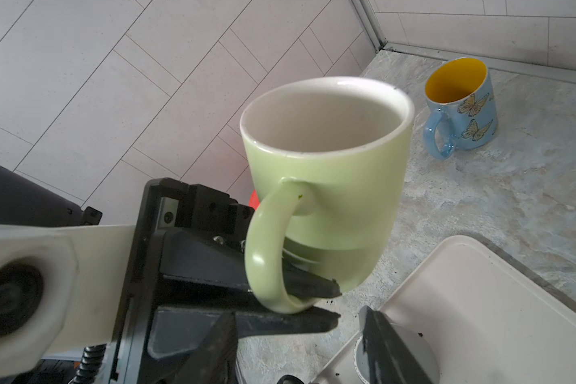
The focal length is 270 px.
Prompt: To stop the light green mug at pixel column 325, row 228 from being pushed sideways into the butterfly mug at pixel column 452, row 109, which side of the light green mug at pixel column 325, row 228 should a stopper go on, right or left, as the camera sees it?
Response: Right

Prompt: If you slide a sheet of paper down over the printed photo from its top edge, which of the light green mug at pixel column 325, row 228 or the butterfly mug at pixel column 452, row 109 gets hidden first?
Response: The butterfly mug

Prompt: Which side of the light green mug at pixel column 325, row 228 is the midpoint between the butterfly mug at pixel column 452, row 109 and the light green mug at pixel column 325, row 228, left or right?
Response: Right

Prompt: Trimming the image from the top edge downward, which of the handle at pixel column 290, row 199 or the butterfly mug at pixel column 452, row 109 stays visible longer?
Response: The handle

Prompt: If a point cloud filter discards everything nearer than a cutoff distance, which of the handle at pixel column 290, row 199 or the butterfly mug at pixel column 452, row 109 could survive while the other is cut?
Response: The butterfly mug

